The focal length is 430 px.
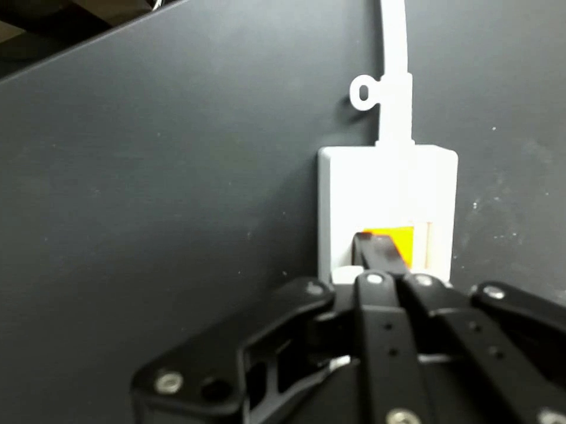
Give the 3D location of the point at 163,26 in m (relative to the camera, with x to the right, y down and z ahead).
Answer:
(-0.050, -0.079, 0.185)

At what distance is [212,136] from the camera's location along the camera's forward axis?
0.196m

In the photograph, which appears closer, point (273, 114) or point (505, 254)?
point (273, 114)

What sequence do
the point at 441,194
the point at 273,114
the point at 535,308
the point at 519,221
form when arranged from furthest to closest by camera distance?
the point at 519,221
the point at 273,114
the point at 441,194
the point at 535,308

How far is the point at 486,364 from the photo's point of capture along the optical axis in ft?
0.275

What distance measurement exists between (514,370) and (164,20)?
179 millimetres

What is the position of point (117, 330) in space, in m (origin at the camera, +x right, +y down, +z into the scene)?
(-0.081, 0.058, 0.214)

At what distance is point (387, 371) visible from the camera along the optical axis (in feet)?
0.266

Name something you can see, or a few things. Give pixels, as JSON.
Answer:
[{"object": "orange-yellow button", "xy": [404, 241]}]

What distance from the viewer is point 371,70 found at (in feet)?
0.637

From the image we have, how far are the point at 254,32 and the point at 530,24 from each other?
12.7 cm

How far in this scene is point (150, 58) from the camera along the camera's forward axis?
7.38 inches

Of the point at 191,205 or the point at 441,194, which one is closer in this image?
the point at 441,194

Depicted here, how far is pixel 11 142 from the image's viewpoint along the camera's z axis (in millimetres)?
191

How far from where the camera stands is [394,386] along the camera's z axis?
0.076m

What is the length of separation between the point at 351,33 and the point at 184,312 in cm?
15.2

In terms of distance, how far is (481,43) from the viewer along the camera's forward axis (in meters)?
0.197

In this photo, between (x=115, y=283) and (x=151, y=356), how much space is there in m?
0.042
